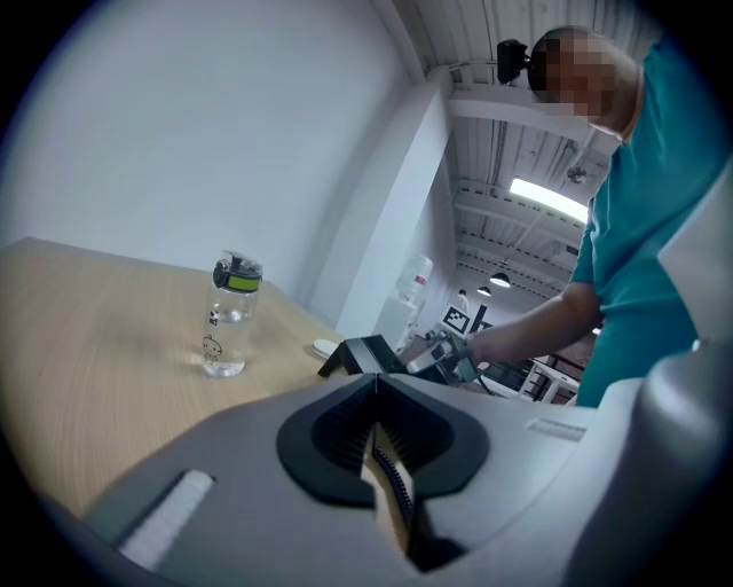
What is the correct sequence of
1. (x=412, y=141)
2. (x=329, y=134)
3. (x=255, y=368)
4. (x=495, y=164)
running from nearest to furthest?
(x=255, y=368), (x=329, y=134), (x=412, y=141), (x=495, y=164)

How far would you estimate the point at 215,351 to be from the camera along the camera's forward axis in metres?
0.162

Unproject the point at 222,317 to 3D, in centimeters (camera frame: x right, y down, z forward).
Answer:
(-16.3, 2.8, 16.0)

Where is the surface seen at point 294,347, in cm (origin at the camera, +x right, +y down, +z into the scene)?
(-15.1, 11.5, 33.0)

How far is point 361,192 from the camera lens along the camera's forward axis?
88.4cm

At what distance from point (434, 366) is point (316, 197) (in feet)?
2.686

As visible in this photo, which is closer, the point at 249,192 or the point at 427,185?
the point at 249,192

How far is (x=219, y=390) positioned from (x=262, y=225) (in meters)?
0.631

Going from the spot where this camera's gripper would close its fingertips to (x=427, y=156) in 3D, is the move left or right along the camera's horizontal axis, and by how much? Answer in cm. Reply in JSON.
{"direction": "right", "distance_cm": 38.9}

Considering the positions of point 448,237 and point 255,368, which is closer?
point 255,368

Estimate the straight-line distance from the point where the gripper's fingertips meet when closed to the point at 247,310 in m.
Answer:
0.173

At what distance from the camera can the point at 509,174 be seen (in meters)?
1.531

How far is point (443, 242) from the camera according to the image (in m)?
2.873

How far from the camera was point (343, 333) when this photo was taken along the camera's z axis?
939mm

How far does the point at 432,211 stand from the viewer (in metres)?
1.997

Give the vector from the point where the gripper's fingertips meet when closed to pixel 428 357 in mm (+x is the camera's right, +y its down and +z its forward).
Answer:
(112, 76, 213)

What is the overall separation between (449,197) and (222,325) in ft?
8.762

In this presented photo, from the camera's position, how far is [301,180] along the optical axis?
0.642 m

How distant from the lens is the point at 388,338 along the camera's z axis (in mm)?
1411

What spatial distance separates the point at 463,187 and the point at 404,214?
2.081 m

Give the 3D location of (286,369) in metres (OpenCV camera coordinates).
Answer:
(-0.135, 0.128, 0.256)

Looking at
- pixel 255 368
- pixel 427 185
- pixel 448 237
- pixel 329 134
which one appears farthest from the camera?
pixel 448 237

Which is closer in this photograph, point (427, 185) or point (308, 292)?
point (308, 292)

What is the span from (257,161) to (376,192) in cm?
58.1

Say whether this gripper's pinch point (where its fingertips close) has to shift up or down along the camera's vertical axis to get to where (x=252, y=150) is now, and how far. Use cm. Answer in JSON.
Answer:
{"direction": "up", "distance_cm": 54.8}

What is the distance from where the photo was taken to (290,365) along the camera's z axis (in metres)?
0.272

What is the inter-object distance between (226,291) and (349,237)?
786mm
